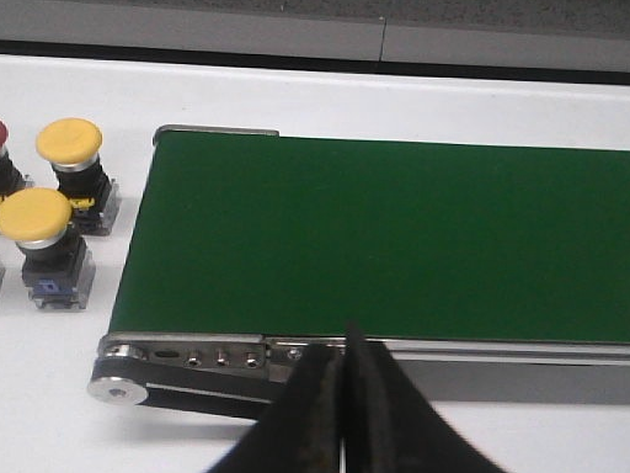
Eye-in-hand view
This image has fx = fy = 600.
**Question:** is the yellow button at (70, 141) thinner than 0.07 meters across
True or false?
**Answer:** True

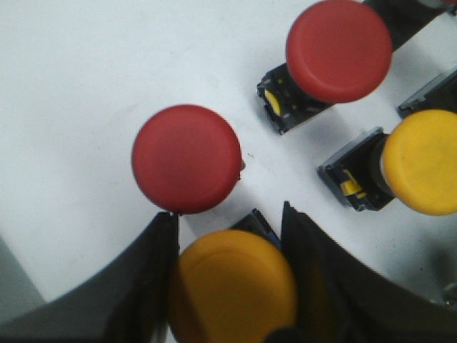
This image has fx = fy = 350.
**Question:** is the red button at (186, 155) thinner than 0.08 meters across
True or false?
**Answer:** True

